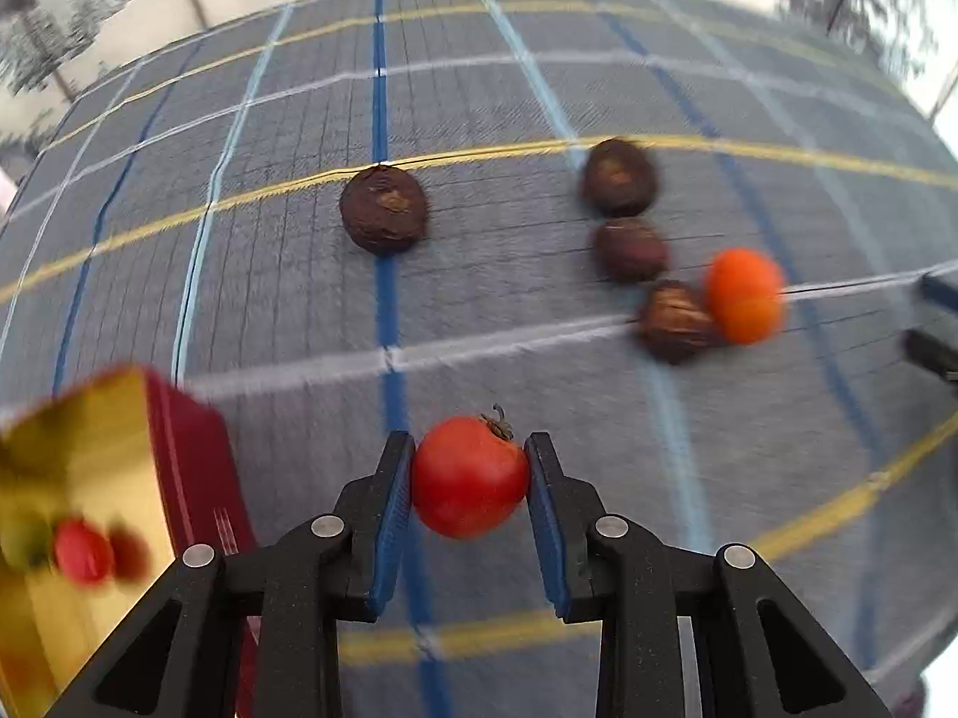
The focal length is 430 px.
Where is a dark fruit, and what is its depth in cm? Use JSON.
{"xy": [380, 202], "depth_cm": 17.1}
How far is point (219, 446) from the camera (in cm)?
14.1
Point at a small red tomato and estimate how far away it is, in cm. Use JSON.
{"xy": [470, 472], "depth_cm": 10.1}
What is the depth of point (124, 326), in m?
0.18
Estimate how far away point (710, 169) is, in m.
0.21
